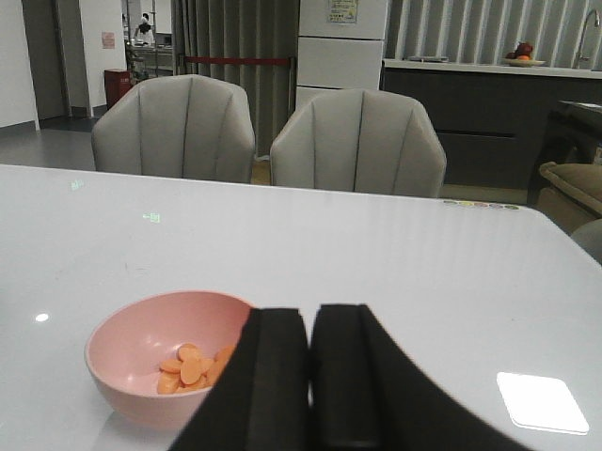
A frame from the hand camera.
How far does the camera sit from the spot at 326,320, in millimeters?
110 millimeters
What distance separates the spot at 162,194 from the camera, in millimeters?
863 millimeters
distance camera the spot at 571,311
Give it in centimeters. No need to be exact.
53 centimeters
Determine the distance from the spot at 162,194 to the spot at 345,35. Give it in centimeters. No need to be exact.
251 centimeters
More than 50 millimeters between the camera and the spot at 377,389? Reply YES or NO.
YES
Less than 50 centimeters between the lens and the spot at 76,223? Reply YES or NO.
NO
